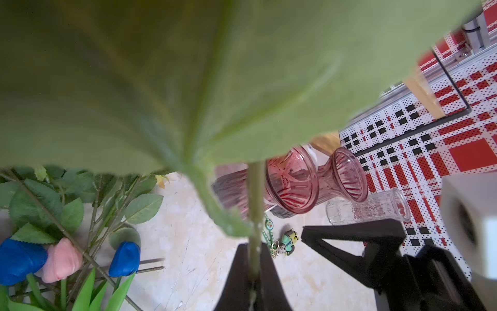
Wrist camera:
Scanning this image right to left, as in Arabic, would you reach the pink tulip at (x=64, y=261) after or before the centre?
After
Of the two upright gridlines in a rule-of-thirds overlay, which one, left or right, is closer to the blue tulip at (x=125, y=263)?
Left
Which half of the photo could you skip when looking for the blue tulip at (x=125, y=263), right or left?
Right
